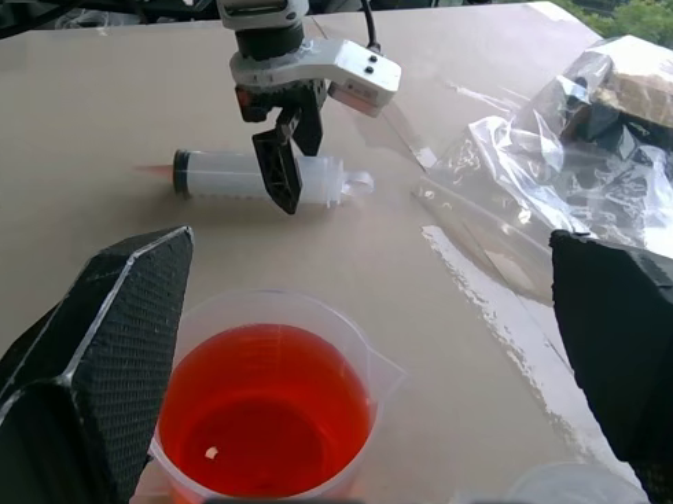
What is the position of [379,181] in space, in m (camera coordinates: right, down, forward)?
(0.033, -0.054, 0.421)

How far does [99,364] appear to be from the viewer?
0.064m

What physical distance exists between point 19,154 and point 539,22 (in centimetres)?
64.1

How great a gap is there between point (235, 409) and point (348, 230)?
16.7 centimetres

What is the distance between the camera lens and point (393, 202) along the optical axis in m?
0.408

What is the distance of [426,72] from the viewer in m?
0.560

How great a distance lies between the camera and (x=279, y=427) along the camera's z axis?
261 mm

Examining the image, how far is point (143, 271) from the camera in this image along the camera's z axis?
7.8 cm

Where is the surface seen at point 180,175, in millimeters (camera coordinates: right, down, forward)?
(-114, -56, 391)

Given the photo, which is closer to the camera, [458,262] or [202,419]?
[202,419]

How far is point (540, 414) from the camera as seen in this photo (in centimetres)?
30.3

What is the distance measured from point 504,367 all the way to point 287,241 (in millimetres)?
160

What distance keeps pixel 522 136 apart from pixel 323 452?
286 millimetres

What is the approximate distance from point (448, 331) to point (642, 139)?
22.2 cm

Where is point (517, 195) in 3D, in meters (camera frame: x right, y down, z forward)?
(0.131, -0.041, 0.401)

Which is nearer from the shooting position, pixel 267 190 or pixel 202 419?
pixel 202 419

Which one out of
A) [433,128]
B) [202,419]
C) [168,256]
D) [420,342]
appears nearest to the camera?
[168,256]

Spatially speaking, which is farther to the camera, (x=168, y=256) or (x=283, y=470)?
(x=283, y=470)

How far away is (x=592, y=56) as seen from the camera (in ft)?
1.446

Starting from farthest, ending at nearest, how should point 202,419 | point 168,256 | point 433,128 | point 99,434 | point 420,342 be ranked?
1. point 433,128
2. point 420,342
3. point 202,419
4. point 168,256
5. point 99,434

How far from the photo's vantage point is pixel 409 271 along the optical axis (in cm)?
36.7

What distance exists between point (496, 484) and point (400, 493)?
0.048 metres

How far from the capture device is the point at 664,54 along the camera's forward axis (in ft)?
1.473
